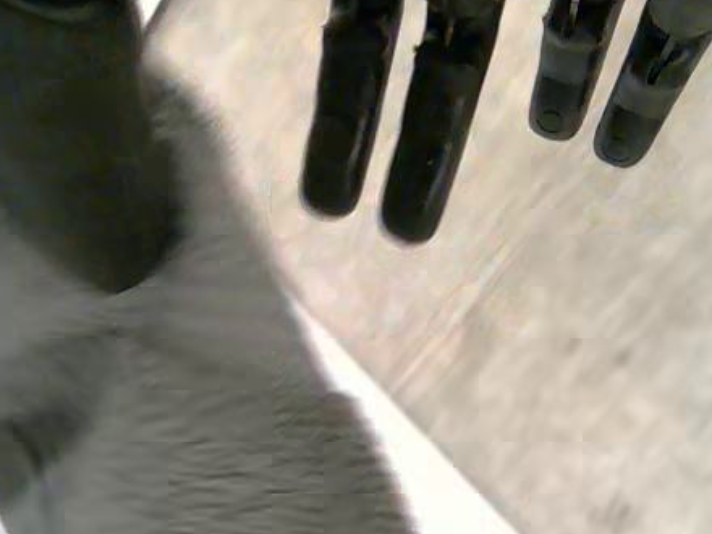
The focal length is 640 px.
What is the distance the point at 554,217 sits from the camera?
0.54m

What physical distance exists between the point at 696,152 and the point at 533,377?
0.22 meters

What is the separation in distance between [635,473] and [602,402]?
0.06 metres

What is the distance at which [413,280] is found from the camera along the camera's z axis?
1.971 feet

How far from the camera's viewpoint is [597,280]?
0.51 metres

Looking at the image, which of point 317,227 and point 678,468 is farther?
point 317,227

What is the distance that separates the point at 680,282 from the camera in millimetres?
481

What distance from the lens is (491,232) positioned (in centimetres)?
56.8

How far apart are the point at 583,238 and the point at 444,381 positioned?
0.565 ft

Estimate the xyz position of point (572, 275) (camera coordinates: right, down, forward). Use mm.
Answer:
(179, 8, 525)

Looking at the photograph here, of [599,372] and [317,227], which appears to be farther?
[317,227]

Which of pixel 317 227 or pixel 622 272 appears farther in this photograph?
pixel 317 227

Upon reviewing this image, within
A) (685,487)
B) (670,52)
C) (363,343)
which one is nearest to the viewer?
(670,52)

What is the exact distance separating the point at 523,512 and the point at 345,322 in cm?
24.1

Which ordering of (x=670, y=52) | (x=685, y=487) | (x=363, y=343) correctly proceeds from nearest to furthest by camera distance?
(x=670, y=52) < (x=685, y=487) < (x=363, y=343)

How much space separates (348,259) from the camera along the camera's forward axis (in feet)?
2.11

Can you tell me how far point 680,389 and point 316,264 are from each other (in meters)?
0.36

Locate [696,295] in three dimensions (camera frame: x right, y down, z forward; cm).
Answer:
(25.7, 2.1, 47.3)

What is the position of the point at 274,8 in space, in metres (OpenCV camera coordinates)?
(-0.093, -0.294, 0.749)

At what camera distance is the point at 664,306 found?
484 millimetres

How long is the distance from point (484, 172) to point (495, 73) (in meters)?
0.09

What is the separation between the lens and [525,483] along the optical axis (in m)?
0.52

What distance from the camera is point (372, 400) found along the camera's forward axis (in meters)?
0.57
